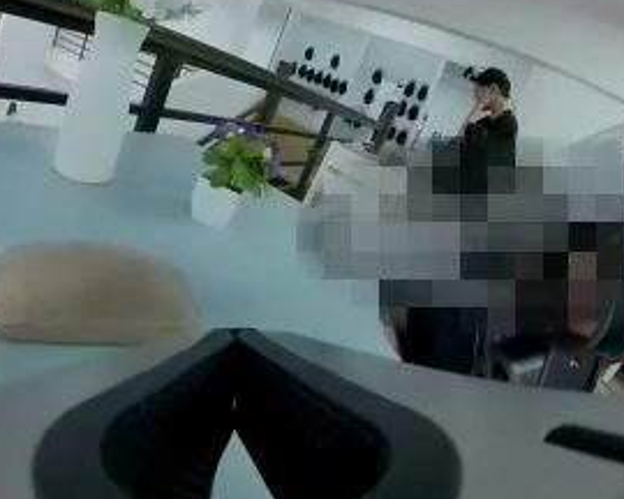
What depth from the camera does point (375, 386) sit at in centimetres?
8.2

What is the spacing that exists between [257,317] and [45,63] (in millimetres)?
6048

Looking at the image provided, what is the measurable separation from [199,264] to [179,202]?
0.16 metres

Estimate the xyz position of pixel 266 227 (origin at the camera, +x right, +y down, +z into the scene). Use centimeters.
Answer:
(-7.4, -3.5, 58.2)

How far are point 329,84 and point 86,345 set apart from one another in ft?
17.71

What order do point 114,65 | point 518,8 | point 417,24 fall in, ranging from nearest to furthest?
1. point 114,65
2. point 518,8
3. point 417,24

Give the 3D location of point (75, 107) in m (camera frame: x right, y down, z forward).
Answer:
(-0.313, -0.180, 0.365)

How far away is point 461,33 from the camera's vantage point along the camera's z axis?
302.4 cm

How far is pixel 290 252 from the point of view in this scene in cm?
53.8

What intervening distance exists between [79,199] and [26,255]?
0.665 feet

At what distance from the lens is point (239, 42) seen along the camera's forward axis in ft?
13.18

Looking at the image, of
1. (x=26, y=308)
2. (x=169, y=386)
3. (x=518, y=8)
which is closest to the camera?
(x=169, y=386)

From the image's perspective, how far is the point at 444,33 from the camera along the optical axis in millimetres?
3234

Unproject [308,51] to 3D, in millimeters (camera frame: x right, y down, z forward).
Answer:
(54, -3050, 4902)

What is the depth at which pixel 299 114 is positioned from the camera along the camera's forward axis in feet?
14.11

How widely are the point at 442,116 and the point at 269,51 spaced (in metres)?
2.69

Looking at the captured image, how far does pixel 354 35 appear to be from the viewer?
451.5 cm

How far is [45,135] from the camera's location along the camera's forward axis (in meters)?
0.46

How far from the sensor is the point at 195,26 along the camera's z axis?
3784mm

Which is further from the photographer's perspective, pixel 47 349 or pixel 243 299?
pixel 243 299

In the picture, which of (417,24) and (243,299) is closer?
(243,299)

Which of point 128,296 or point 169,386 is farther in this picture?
point 128,296

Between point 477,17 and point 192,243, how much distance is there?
148.60 inches
